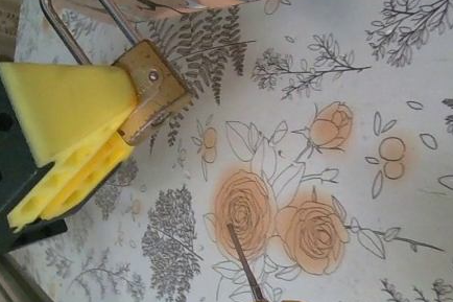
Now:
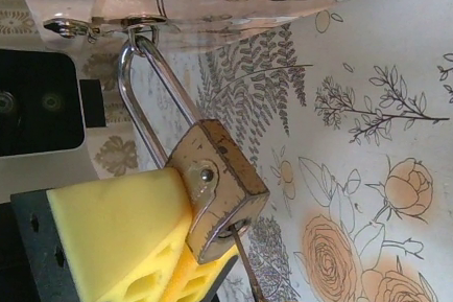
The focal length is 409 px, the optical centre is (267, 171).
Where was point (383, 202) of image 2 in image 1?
[306, 143]
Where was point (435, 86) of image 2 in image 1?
[362, 44]
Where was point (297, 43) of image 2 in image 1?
[243, 24]
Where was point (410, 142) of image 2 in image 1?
[337, 89]
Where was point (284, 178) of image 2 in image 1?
[206, 144]
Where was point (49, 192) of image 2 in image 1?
moved
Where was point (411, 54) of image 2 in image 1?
[346, 24]
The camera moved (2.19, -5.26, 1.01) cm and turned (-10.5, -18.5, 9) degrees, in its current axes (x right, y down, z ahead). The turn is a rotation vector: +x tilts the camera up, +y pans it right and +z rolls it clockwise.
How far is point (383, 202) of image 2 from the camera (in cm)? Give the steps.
Match in image 1: (306, 143)
Lens distortion: small
Corrected for the turn = (306, 143) rotated by (10.5, 18.5, -9) degrees = (440, 42)
Shift in y = 42 - 202 = -160 px
Pixels from centre = 42 - 171 = -129 px
Depth = (focal length × move down - pixels from centre × move ahead) / shift = (409 × (-5.26) - (-129) × 1.01) / (-160) = (-2151.34 - (-130.29)) / (-160) = -2021.05 / (-160) = 12.6 cm
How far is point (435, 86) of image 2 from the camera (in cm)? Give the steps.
Match in image 1: (362, 44)
Lens distortion: small
Corrected for the turn = (362, 44) rotated by (10.5, 18.5, -9) degrees = (500, -99)
Shift in y = -99 - 86 = -185 px
Pixels from centre = -99 - 171 = -270 px
Depth = (focal length × move down - pixels from centre × move ahead) / shift = (409 × (-5.26) - (-270) × 1.01) / (-185) = (-2151.34 - (-272.7)) / (-185) = -1878.64 / (-185) = 10.2 cm
